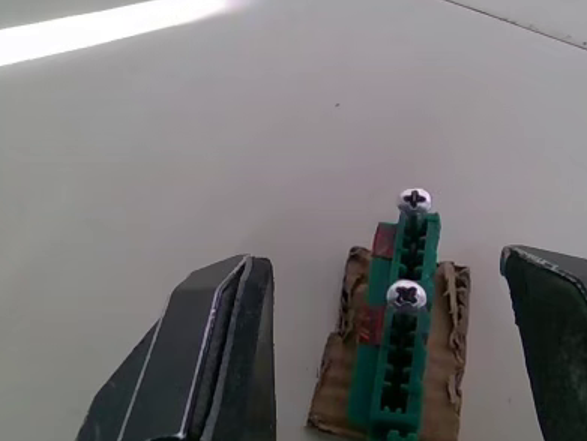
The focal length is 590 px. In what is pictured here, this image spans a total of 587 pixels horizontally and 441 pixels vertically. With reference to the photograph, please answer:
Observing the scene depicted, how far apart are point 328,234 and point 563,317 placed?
0.06 m

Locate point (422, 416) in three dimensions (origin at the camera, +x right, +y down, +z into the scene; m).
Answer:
(0.024, 0.036, 0.105)

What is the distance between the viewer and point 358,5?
18.4 centimetres

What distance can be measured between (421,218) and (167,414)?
2.81 inches

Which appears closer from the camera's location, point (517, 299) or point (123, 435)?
point (123, 435)

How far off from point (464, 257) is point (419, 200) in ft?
0.06

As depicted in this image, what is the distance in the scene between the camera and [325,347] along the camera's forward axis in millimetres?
116

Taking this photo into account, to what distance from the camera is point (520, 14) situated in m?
0.18

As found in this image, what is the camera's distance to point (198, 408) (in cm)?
6.1

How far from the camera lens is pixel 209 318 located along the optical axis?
72 millimetres

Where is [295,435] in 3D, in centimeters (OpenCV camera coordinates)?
(0.0, 3.9, 10.5)

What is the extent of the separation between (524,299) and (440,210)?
41 millimetres

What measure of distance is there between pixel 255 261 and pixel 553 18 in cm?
13.9

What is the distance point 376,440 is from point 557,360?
0.116 feet

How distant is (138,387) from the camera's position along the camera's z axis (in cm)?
6.4

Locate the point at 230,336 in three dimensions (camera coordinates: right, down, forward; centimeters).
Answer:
(-0.7, 1.4, 7.1)

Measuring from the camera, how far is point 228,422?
0.06 meters

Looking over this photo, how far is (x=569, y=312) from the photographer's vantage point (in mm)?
76

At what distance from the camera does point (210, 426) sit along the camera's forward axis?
0.06 m
